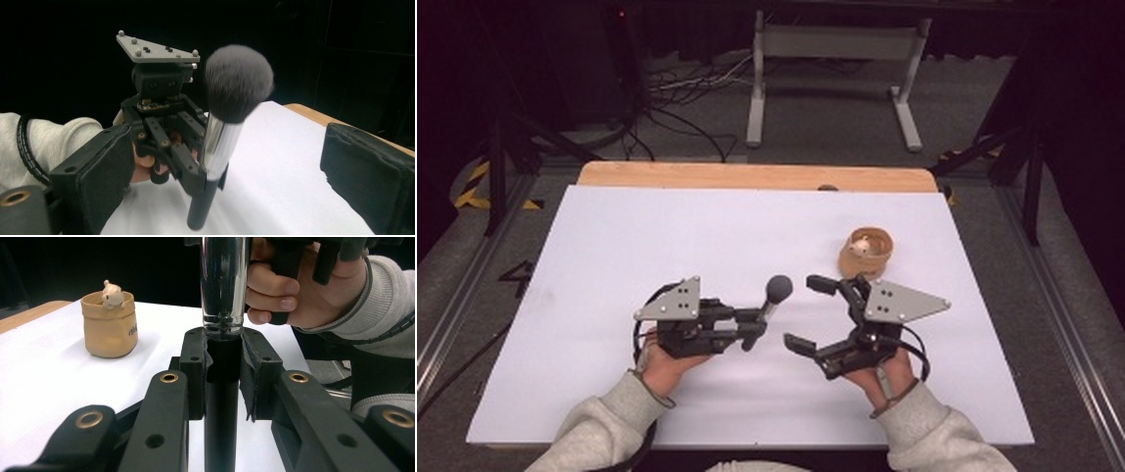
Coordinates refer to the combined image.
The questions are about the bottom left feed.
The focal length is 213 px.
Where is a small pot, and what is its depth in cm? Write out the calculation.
Pixel: (109, 325)
Endpoints: (84, 327), (136, 321)
Size in the image = √((136 - 84)² + (327 - 321)²) = 52 px
True size ≈ 7.1 cm
Depth = focal length × true size / size in the image = 213 × 7.1 / 52 = 29.1 cm
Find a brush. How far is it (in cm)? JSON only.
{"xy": [222, 296], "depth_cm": 8.7}
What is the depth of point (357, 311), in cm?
21.8
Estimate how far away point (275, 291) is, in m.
0.190
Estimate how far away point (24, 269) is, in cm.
110.6
